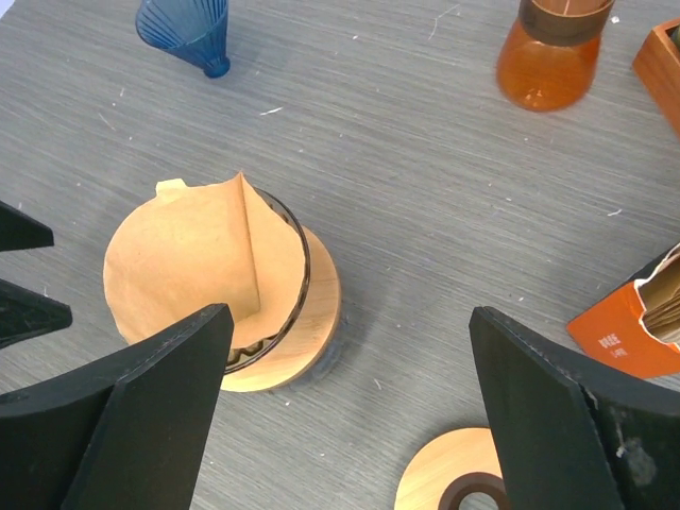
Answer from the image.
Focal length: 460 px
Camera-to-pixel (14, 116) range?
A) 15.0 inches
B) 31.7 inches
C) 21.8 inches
C
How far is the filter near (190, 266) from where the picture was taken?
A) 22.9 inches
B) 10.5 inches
B
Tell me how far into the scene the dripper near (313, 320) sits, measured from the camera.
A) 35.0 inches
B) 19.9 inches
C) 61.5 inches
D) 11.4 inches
D
